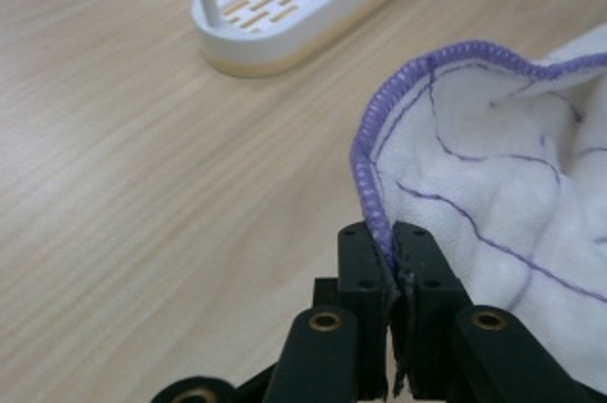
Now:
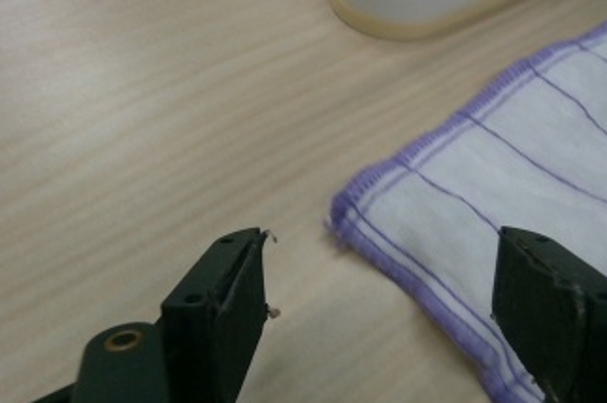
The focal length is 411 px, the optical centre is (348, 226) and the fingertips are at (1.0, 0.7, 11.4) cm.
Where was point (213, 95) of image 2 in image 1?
[112, 162]
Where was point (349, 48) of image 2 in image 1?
[224, 93]
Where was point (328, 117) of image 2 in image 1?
[213, 161]
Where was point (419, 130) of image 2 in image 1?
[294, 155]
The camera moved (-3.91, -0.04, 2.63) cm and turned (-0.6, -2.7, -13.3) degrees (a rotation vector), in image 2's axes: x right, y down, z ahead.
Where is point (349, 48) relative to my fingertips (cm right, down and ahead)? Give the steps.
Match in image 1: (224, 93)
Lens distortion: small
Corrected for the turn = (224, 93) rotated by (0.6, 2.7, 13.3) degrees = (278, 67)
Parallax in x = 278 - 349 = -71 px
Pixels from centre = 278 - 348 = -70 px
Depth = (focal length * move right - pixels from centre * move ahead) / parallax = (411 * (-3.91) - (-70) * 2.63) / (-71) = (-1607.01 - (-184.1)) / (-71) = -1422.91 / (-71) = 20.0 cm
Right of the camera = (x - centre x) * depth / focal length = (349 - 348) * 20.0 / 411 = 0.0 cm
Down from the camera = (y - centre y) * depth / focal length = (48 - 226) * 20.0 / 411 = -8.7 cm
From the fingertips = (right, down, depth) - fingertips = (0.0, -8.7, 20.0) - (1.0, 0.7, 11.4) = (-1.0, -9.4, 8.6) cm
Is that point where the fingertips would close? no
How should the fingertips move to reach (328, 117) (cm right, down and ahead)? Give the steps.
Match in image 1: (213, 161)
Lens distortion: small
Corrected for the turn = (213, 161) rotated by (0.6, 2.7, 13.3) degrees = (252, 131)
Parallax in x = 252 - 328 = -76 px
Pixels from centre = 252 - 348 = -96 px
Depth = (focal length * move right - pixels from centre * move ahead) / parallax = (411 * (-3.91) - (-96) * 2.63) / (-76) = (-1607.01 - (-252.48)) / (-76) = -1354.53 / (-76) = 17.8 cm
Right of the camera = (x - centre x) * depth / focal length = (328 - 348) * 17.8 / 411 = -0.9 cm
Down from the camera = (y - centre y) * depth / focal length = (117 - 226) * 17.8 / 411 = -4.7 cm
From the fingertips = (right, down, depth) - fingertips = (-0.9, -4.7, 17.8) - (1.0, 0.7, 11.4) = (-1.9, -5.4, 6.4) cm
Is that point where the fingertips would close? no
